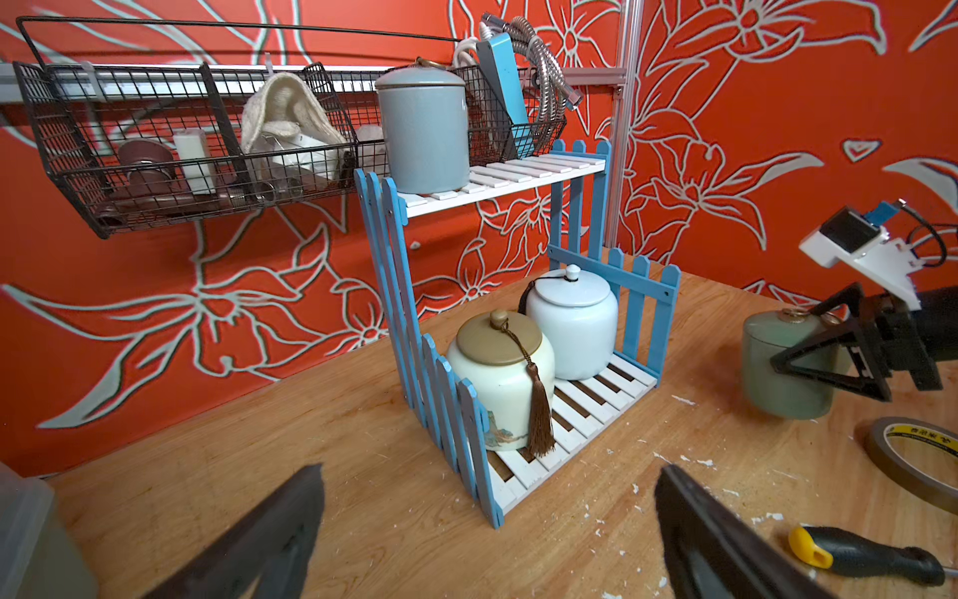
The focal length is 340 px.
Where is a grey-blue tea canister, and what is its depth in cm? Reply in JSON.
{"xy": [423, 135], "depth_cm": 28.1}
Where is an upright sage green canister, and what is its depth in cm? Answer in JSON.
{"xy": [782, 395], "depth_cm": 36.1}
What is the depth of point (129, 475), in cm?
39.0
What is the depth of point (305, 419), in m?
0.452
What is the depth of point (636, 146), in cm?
85.5
